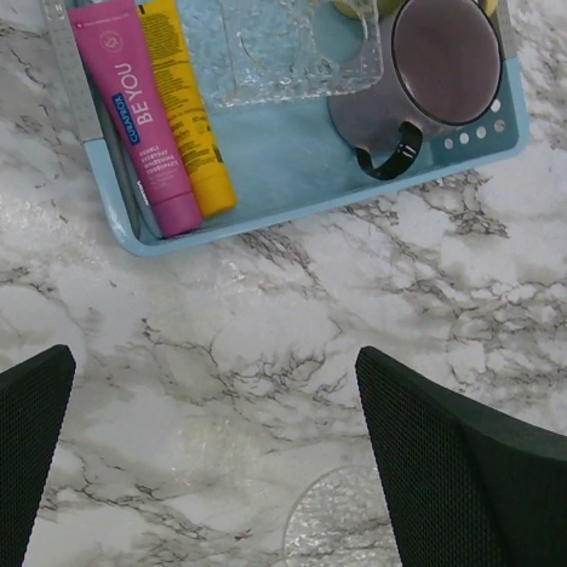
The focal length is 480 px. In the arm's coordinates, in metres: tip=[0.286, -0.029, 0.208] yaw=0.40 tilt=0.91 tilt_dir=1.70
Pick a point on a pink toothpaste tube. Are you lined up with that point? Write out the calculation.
Pink toothpaste tube: pixel (108, 33)
Spot straight below the gripper: (136, 320)
Offset right in the image ~ -0.021 m
Offset up in the image ~ 0.181 m
Image right, in the arm's axes = (cos(yaw), sin(yaw)) = (cos(0.40), sin(0.40)) = (0.921, 0.389)
Image up, in the arm's axes = (-sin(yaw), cos(yaw)) = (-0.389, 0.921)
Move = offset right * image right + offset up * image up = -0.021 * (0.921, 0.389) + 0.181 * (-0.389, 0.921) = (-0.090, 0.159) m
Target = tip + move = (0.286, -0.029) + (-0.090, 0.159) = (0.196, 0.130) m
Distance to move = sqrt((-0.090)**2 + 0.159**2) = 0.183 m
Lined up (within 0.02 m)? 0.183 >= 0.02, so no
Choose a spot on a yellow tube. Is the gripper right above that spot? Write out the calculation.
Yellow tube: pixel (176, 81)
Spot straight below the gripper: (136, 320)
Offset right in the image ~ 0.023 m
Offset up in the image ~ 0.160 m
Image right, in the arm's axes = (cos(yaw), sin(yaw)) = (cos(0.40), sin(0.40)) = (0.921, 0.389)
Image up, in the arm's axes = (-sin(yaw), cos(yaw)) = (-0.389, 0.921)
Move = offset right * image right + offset up * image up = 0.023 * (0.921, 0.389) + 0.160 * (-0.389, 0.921) = (-0.041, 0.156) m
Target = tip + move = (0.286, -0.029) + (-0.041, 0.156) = (0.245, 0.127) m
Distance to move = sqrt((-0.041)**2 + 0.156**2) = 0.161 m
Lined up (within 0.02 m)? 0.161 >= 0.02, so no
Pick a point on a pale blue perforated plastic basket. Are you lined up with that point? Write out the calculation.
Pale blue perforated plastic basket: pixel (295, 170)
Spot straight below the gripper: (136, 320)
Offset right in the image ~ 0.120 m
Offset up in the image ~ 0.113 m
Image right, in the arm's axes = (cos(yaw), sin(yaw)) = (cos(0.40), sin(0.40)) = (0.921, 0.389)
Image up, in the arm's axes = (-sin(yaw), cos(yaw)) = (-0.389, 0.921)
Move = offset right * image right + offset up * image up = 0.120 * (0.921, 0.389) + 0.113 * (-0.389, 0.921) = (0.067, 0.151) m
Target = tip + move = (0.286, -0.029) + (0.067, 0.151) = (0.353, 0.122) m
Distance to move = sqrt(0.067**2 + 0.151**2) = 0.165 m
Lined up (within 0.02 m)? 0.165 >= 0.02, so no
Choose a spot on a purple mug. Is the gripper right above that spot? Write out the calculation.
Purple mug: pixel (440, 84)
Spot straight below the gripper: (136, 320)
Offset right in the image ~ 0.179 m
Offset up in the image ~ 0.151 m
Image right, in the arm's axes = (cos(yaw), sin(yaw)) = (cos(0.40), sin(0.40)) = (0.921, 0.389)
Image up, in the arm's axes = (-sin(yaw), cos(yaw)) = (-0.389, 0.921)
Move = offset right * image right + offset up * image up = 0.179 * (0.921, 0.389) + 0.151 * (-0.389, 0.921) = (0.106, 0.209) m
Target = tip + move = (0.286, -0.029) + (0.106, 0.209) = (0.392, 0.180) m
Distance to move = sqrt(0.106**2 + 0.209**2) = 0.234 m
Lined up (within 0.02 m)? 0.234 >= 0.02, so no
